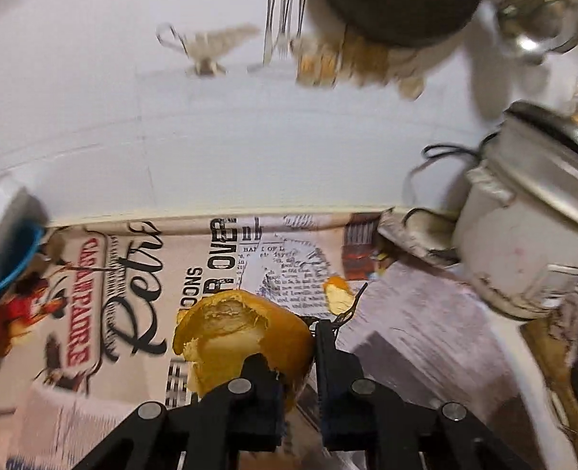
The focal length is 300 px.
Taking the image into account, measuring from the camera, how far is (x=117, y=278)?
15.25 inches

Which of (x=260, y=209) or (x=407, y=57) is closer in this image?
(x=407, y=57)

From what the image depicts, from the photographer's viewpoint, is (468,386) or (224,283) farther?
(224,283)

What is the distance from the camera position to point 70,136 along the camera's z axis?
346mm

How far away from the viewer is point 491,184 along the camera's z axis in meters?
0.311

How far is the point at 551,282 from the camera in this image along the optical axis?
0.274 m

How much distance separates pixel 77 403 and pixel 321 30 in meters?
0.538

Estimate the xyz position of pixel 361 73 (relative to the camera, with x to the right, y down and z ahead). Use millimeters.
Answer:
(96, -224, 353)

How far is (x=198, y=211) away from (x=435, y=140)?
0.400 metres

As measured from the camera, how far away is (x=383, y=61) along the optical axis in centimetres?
34.2

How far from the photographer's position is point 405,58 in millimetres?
338

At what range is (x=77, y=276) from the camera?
38.2cm

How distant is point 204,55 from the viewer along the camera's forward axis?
0.319 meters

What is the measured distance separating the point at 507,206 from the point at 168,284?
1.546 ft

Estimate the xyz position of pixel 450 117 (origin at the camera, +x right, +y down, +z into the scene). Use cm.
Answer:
(25.6, -19.3, 39.6)

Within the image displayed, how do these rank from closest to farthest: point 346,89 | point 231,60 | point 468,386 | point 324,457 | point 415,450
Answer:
point 415,450 < point 324,457 < point 468,386 < point 231,60 < point 346,89

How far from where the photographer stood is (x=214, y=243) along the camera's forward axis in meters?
0.460

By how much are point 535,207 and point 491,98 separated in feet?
0.752

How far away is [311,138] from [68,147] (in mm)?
386

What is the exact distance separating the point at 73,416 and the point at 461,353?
1.577ft

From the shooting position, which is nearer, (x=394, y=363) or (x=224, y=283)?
(x=394, y=363)

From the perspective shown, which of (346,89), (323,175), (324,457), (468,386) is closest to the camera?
(324,457)

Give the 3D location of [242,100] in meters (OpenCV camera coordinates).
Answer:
(-0.063, -0.181, 0.366)
